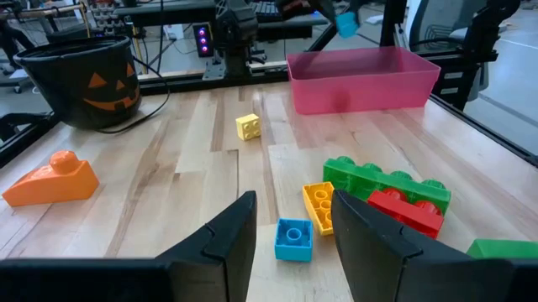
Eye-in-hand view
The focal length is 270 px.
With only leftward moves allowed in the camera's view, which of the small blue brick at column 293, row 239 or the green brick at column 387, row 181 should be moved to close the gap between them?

the green brick

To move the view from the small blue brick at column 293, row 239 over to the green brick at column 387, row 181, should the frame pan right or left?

right

